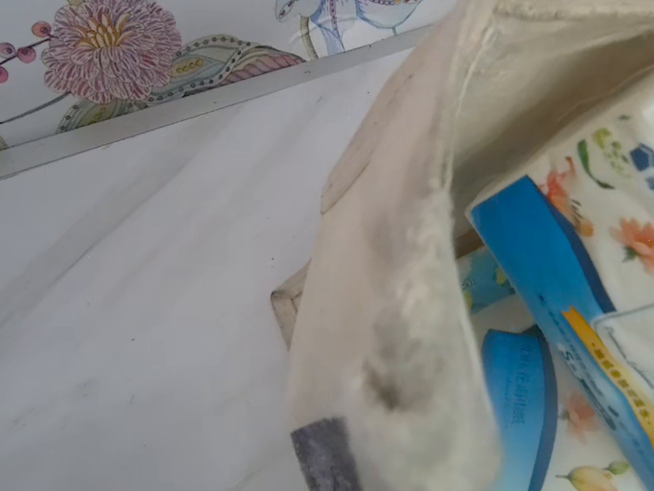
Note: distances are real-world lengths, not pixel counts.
Report the point-to-point distance between pixel column 190, row 6 and pixel column 230, row 111. 74mm
What distance is pixel column 198, row 404 from the camera at? 324mm
pixel column 230, row 111 vs pixel column 621, row 17, which is further away Pixel column 230, row 111
Could you estimate how far pixel column 13, row 101 is from the camera? 387mm
what is distance of pixel column 190, row 6 to the camera 401mm
